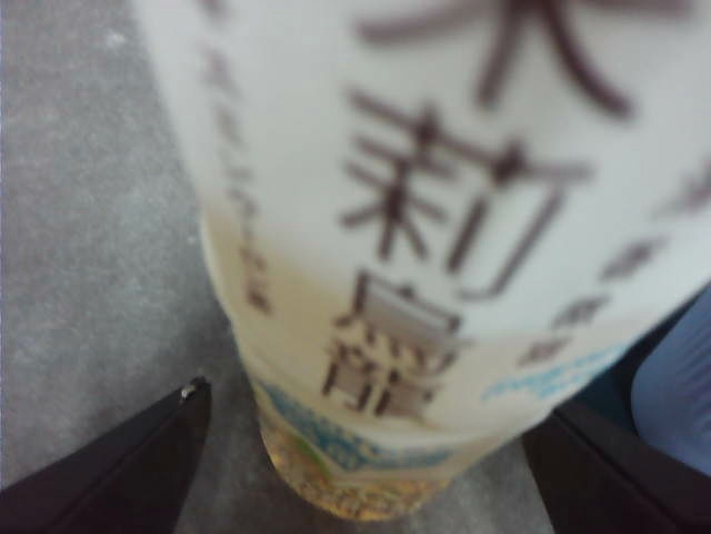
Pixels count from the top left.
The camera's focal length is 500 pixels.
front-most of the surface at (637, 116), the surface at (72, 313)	The surface at (637, 116).
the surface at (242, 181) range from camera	5.4 centimetres.
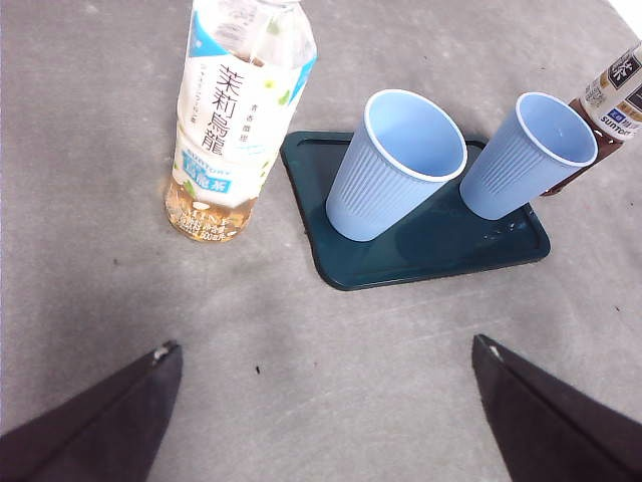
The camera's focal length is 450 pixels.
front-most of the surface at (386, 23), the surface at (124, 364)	The surface at (124, 364).
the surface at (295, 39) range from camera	22.4 centimetres.
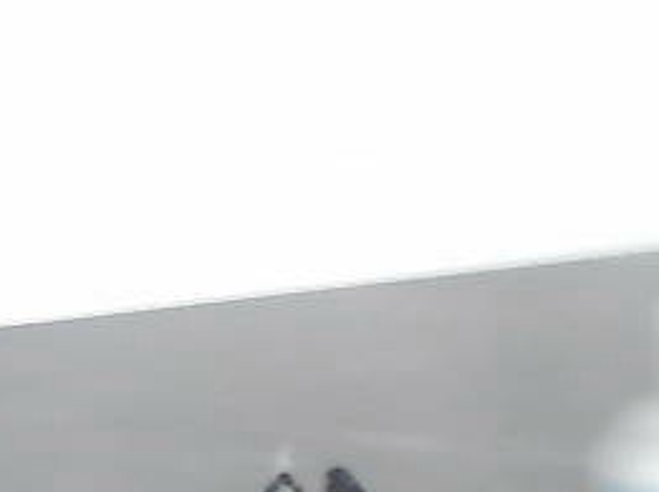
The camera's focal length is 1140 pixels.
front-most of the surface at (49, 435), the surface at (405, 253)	The surface at (49, 435).
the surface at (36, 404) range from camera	66.0 centimetres.
